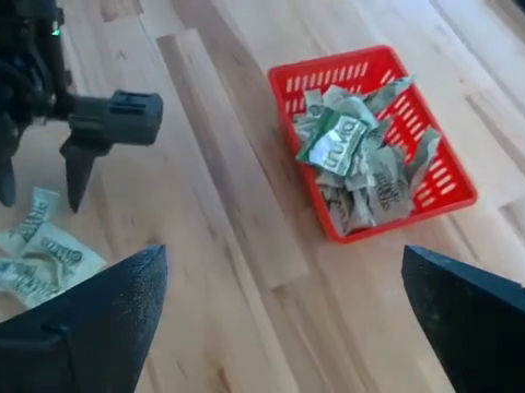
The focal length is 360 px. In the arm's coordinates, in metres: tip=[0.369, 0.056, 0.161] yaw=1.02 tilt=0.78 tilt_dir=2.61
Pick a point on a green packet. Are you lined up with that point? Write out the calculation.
Green packet: at (329, 147)
Going straight down, the gripper lands at: (274, 315)
Offset right in the image ≈ 0.040 m
Offset up in the image ≈ 0.108 m
Image right, in the arm's axes = (cos(yaw), sin(yaw)) = (cos(1.02), sin(1.02)) = (0.523, 0.852)
Image up, in the arm's axes = (-sin(yaw), cos(yaw)) = (-0.852, 0.523)
Move = offset right × image right + offset up × image up = 0.040 × (0.523, 0.852) + 0.108 × (-0.852, 0.523) = (-0.071, 0.091) m
Target = tip + move = (0.369, 0.056) + (-0.071, 0.091) = (0.298, 0.147) m
Distance to move = √((-0.071)² + 0.091²) = 0.115 m
Lined up (within 0.02 m)? 0.115 ≥ 0.02, so no
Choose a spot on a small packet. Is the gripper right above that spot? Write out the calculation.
Small packet: at (13, 238)
Going straight down, the gripper lands at: (274, 315)
Offset right in the image ≈ -0.203 m
Offset up in the image ≈ 0.055 m
Image right, in the arm's axes = (cos(yaw), sin(yaw)) = (cos(1.02), sin(1.02)) = (0.523, 0.852)
Image up, in the arm's axes = (-sin(yaw), cos(yaw)) = (-0.852, 0.523)
Move = offset right × image right + offset up × image up = -0.203 × (0.523, 0.852) + 0.055 × (-0.852, 0.523) = (-0.153, -0.144) m
Target = tip + move = (0.369, 0.056) + (-0.153, -0.144) = (0.216, -0.088) m
Distance to move = √((-0.153)² + (-0.144)²) = 0.210 m
Lined up (within 0.02 m)? 0.210 ≥ 0.02, so no
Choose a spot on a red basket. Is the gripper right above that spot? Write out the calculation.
Red basket: at (361, 70)
Going straight down, the gripper lands at: (274, 315)
Offset right in the image ≈ 0.079 m
Offset up in the image ≈ 0.201 m
Image right, in the arm's axes = (cos(yaw), sin(yaw)) = (cos(1.02), sin(1.02)) = (0.523, 0.852)
Image up, in the arm's axes = (-sin(yaw), cos(yaw)) = (-0.852, 0.523)
Move = offset right × image right + offset up × image up = 0.079 × (0.523, 0.852) + 0.201 × (-0.852, 0.523) = (-0.130, 0.172) m
Target = tip + move = (0.369, 0.056) + (-0.130, 0.172) = (0.239, 0.228) m
Distance to move = √((-0.130)² + 0.172²) = 0.216 m
Lined up (within 0.02 m)? 0.216 ≥ 0.02, so no
